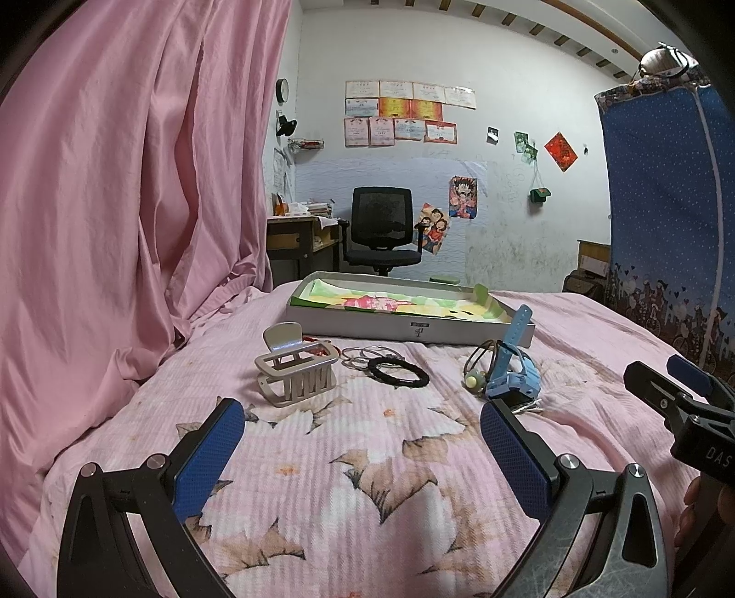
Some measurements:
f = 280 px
Range to the point at (521, 134)? No need to be exact. Tell me briefly.
Answer:
It's roughly 1.9 m from the lens.
What distance separates the point at (387, 288) from the camera? No need to be exact. Tell me briefly.
Answer:
0.6 m or so.
the camera and the point at (485, 170) less than 0.8 m apart? Return a boolean.
Answer:
false
the point at (582, 267) vs the point at (512, 228), which is further away
Tell me briefly.
Answer:
The point at (512, 228) is deeper.
Distance of the point at (219, 119) from the lens? No need to be exact. Tell me briefly.
Answer:
Approximately 0.7 m.
